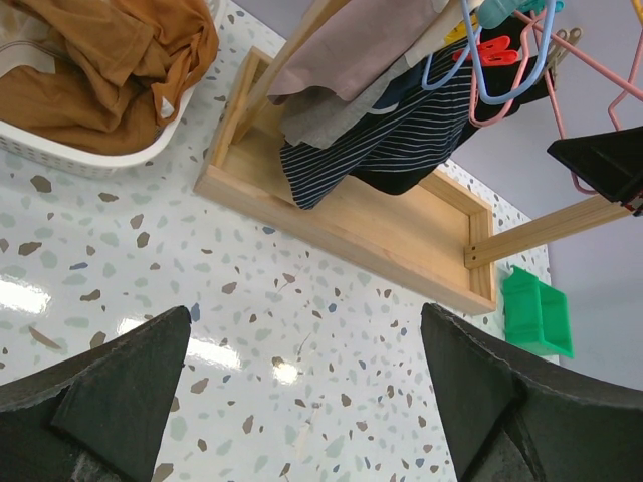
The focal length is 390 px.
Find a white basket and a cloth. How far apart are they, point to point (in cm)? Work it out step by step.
White basket: at (54, 155), depth: about 34.5 cm
Cloth: at (414, 138), depth: about 39.6 cm
Gap across the image: about 33.2 cm
Depth gap = 39.6 - 34.5 = 5.1 cm
Total distance = sqrt(gap across the image^2 + depth gap^2) = sqrt(33.2^2 + 5.1^2) = 33.6 cm
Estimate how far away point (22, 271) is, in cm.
37.6
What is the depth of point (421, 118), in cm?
38.2
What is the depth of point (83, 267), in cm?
40.6
